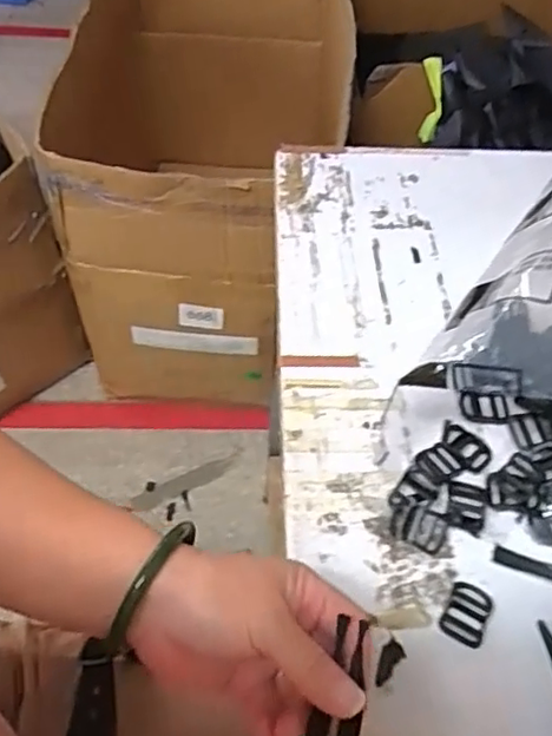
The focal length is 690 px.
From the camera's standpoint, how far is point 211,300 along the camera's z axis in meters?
1.086

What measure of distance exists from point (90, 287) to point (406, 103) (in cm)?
58.4

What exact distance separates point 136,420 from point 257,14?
854 millimetres

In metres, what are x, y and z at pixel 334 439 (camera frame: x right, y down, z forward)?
(0.043, 0.050, 0.513)

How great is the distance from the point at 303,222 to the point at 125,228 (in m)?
0.436

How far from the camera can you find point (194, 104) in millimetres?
1663

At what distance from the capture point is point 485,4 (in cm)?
132.9

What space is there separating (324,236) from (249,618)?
1.200 ft

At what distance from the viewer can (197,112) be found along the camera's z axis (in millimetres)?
1694

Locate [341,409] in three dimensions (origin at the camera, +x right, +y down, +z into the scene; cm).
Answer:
(4.9, 3.0, 52.3)

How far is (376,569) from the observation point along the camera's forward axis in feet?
1.511

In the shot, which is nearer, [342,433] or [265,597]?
[265,597]

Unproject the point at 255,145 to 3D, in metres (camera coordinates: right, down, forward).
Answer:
(-0.055, -0.599, 1.814)

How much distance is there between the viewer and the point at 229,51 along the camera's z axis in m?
1.459

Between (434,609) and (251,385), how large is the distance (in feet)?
2.669

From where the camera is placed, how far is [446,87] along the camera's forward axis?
3.293 feet

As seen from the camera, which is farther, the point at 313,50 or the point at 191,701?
the point at 313,50

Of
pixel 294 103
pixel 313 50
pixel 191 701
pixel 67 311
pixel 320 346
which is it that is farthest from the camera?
pixel 294 103

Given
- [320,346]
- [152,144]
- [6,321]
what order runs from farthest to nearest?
[152,144] > [6,321] > [320,346]

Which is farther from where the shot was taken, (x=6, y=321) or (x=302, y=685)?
(x=6, y=321)

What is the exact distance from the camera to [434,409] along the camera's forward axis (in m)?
0.522

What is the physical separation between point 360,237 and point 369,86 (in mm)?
562

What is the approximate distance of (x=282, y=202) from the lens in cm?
64.6
